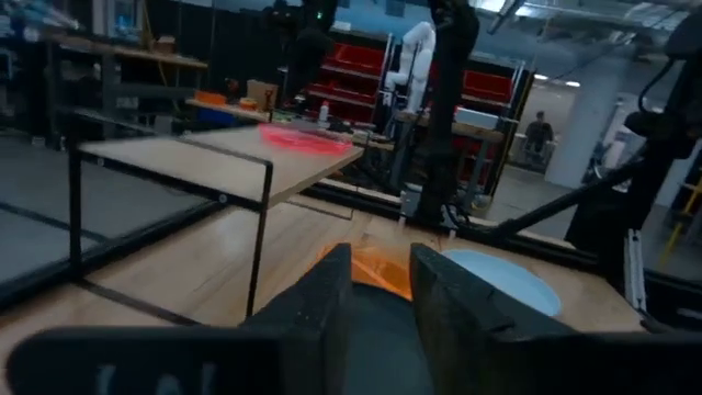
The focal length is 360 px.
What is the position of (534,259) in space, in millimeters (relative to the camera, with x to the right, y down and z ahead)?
(372, 118, 725)

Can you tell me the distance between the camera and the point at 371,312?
420mm

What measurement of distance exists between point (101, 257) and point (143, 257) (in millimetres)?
49

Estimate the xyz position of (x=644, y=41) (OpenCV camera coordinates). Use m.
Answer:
(2.952, -1.630, 3.568)

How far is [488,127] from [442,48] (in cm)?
230.9

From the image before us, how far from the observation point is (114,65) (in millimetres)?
3266

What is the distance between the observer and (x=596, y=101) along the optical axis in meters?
3.551

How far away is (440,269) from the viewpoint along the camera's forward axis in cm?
8.5

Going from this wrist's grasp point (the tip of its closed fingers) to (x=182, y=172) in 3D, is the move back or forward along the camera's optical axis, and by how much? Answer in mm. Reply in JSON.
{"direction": "forward", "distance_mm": 211}

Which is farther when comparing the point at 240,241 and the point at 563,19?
the point at 563,19

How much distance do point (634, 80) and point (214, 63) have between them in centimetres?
425.7

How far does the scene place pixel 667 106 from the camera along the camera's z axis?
62.0 centimetres

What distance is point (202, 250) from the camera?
490 mm

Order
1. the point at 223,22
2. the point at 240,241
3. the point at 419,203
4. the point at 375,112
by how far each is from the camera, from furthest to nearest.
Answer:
1. the point at 223,22
2. the point at 375,112
3. the point at 419,203
4. the point at 240,241

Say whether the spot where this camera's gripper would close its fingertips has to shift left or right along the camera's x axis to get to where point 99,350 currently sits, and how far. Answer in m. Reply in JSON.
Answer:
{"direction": "left", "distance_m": 0.034}

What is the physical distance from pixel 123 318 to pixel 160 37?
13.383 ft

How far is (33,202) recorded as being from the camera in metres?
2.301

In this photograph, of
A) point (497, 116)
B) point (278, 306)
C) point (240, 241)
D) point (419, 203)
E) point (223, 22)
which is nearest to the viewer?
point (278, 306)

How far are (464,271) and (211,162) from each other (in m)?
0.338

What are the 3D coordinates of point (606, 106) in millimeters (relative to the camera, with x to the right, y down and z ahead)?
(2542, -954, 3539)

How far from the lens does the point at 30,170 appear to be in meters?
2.769

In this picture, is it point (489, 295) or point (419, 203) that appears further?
point (419, 203)

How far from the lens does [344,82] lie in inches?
121.85

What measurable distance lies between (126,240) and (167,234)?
0.211 ft

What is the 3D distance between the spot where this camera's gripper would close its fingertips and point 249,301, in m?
0.250

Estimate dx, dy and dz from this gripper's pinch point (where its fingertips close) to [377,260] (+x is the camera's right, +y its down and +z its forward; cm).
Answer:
(2.9, 7.6, 46.6)
